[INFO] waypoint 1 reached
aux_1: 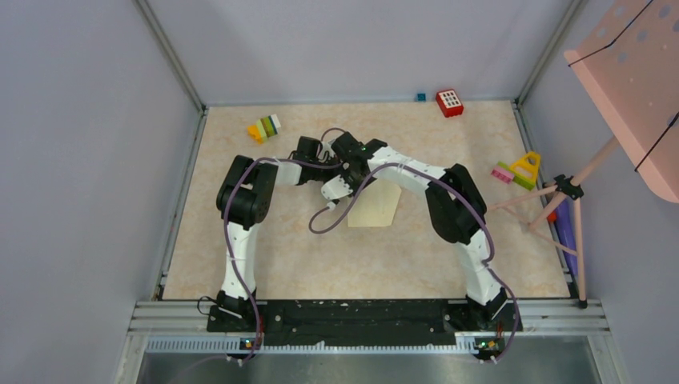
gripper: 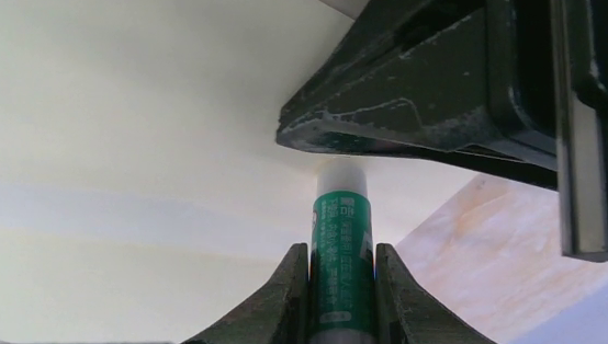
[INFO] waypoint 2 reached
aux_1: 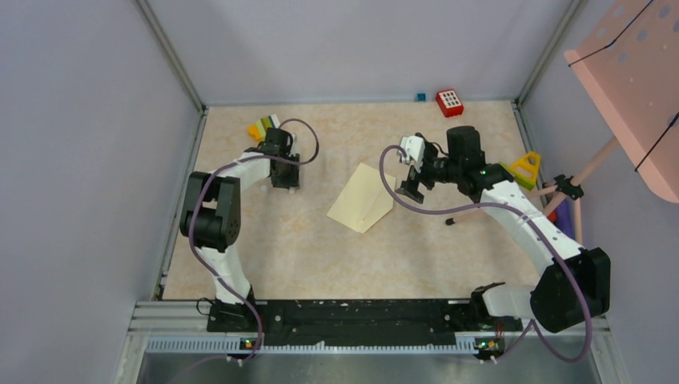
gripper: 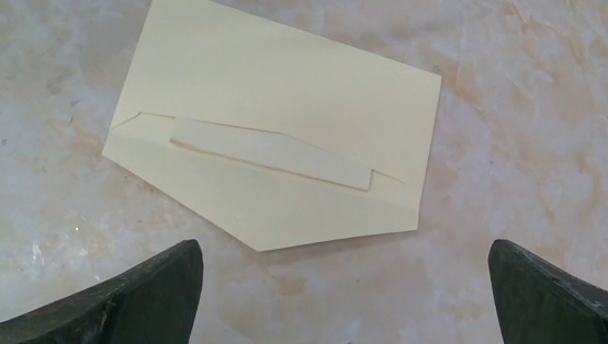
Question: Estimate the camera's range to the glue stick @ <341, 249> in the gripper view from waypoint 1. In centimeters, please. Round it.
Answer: 13 cm

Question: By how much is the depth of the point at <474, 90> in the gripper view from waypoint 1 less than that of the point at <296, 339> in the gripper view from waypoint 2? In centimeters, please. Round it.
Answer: 25 cm

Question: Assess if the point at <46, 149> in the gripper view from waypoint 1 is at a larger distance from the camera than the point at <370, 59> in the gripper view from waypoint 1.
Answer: yes

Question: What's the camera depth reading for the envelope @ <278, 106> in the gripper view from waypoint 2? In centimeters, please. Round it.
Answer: 35 cm

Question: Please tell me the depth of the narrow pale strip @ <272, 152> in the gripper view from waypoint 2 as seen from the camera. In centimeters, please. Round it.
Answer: 34 cm

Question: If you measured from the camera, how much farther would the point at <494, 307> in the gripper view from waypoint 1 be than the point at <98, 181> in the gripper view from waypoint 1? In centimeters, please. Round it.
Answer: 20 cm

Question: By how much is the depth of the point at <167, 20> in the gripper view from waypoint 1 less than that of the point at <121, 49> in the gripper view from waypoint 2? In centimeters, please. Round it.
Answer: 22 cm

